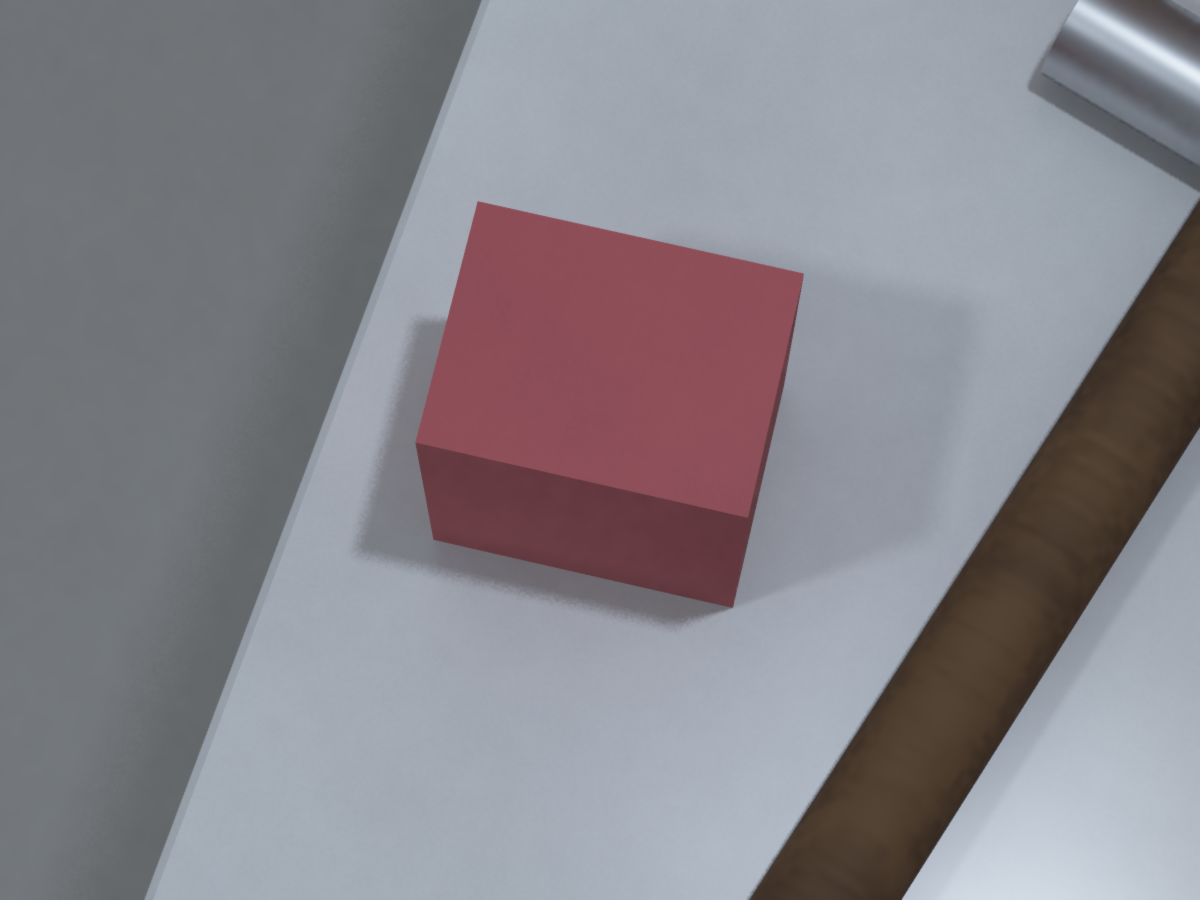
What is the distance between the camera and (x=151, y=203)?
1581mm

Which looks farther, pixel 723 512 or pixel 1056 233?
pixel 1056 233

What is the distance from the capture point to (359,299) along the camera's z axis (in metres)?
1.57

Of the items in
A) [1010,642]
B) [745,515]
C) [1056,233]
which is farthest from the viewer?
[1056,233]

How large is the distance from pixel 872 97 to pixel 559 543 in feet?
0.41

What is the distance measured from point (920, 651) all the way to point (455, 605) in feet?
0.32

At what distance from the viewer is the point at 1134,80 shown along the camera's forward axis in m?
0.72

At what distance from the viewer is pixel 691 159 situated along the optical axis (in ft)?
2.41

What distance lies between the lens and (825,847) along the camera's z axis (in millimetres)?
671

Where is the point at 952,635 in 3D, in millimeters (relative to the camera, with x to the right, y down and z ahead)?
(69, 37, 683)

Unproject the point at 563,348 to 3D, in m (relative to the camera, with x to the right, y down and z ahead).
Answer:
(-0.007, -0.019, 0.647)

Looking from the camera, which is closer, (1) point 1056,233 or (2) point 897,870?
(2) point 897,870

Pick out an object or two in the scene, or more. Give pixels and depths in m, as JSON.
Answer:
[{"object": "block", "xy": [605, 402], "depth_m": 0.644}]

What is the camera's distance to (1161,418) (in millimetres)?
694

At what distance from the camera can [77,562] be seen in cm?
153.5

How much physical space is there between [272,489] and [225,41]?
0.709 feet

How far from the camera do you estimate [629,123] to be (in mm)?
737

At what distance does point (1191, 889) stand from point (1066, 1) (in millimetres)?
192
